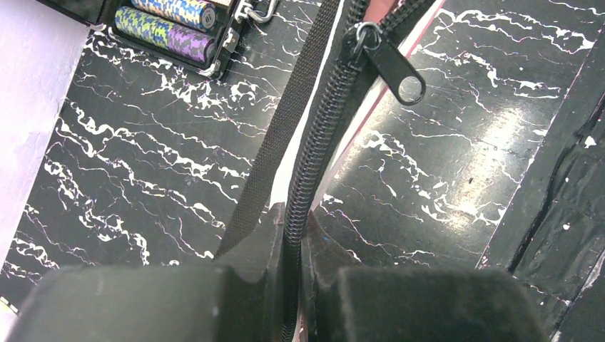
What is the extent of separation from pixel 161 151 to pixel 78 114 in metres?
0.194

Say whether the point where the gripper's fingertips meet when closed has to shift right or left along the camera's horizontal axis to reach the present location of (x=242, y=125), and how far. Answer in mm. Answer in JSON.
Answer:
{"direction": "left", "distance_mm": 77}

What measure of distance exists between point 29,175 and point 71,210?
0.371ft

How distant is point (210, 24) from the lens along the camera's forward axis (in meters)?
0.447

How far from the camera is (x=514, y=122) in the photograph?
35.5 centimetres

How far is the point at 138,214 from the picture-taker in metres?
0.499

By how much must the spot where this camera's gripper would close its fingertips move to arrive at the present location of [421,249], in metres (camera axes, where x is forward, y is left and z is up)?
(0.230, -0.155, -0.074)

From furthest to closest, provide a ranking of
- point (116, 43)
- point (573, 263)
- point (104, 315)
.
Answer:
point (116, 43)
point (573, 263)
point (104, 315)

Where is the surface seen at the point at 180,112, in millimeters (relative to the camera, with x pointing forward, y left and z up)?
(481, 180, 96)

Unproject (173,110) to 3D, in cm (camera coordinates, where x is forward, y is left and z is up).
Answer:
(48.6, 19.5, 10.1)

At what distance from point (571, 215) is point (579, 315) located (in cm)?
10.8

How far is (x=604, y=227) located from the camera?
13.00 inches

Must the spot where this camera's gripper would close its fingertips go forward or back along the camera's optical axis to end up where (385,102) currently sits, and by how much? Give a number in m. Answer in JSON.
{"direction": "forward", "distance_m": 0.246}

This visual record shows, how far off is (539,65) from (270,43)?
335 millimetres

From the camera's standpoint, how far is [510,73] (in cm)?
35.7

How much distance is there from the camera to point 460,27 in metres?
0.373

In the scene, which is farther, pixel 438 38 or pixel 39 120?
pixel 39 120

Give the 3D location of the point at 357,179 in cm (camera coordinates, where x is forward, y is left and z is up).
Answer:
(40.3, -8.0, -0.6)

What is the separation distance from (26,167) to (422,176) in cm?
66.3

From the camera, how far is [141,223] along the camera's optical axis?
1.627 ft

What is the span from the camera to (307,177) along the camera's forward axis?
95mm

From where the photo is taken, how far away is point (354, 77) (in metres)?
0.084

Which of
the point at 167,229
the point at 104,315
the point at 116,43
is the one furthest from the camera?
the point at 116,43

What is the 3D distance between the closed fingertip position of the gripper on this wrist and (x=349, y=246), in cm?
27.5

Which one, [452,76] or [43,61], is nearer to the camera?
[452,76]

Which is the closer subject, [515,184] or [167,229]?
[515,184]

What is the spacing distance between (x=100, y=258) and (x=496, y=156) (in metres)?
0.609
